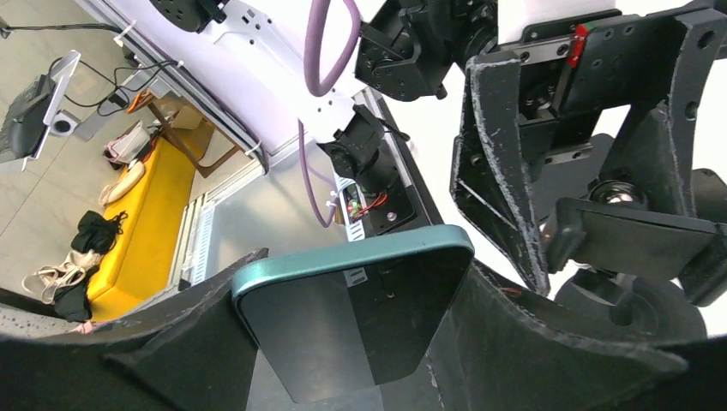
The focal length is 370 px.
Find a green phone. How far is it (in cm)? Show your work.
Position in the image: (351, 335)
Endpoints: (252, 338), (453, 297)
Size in the image = √((453 - 252)² + (338 - 297)²) = 205 px
Actual size ≈ 6.8 cm
Depth = focal length × actual size / size in the image = 370 × 6.8 / 205 = 12.3 cm
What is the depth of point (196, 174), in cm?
282.9
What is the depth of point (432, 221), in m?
0.515
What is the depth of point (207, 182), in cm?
262.5
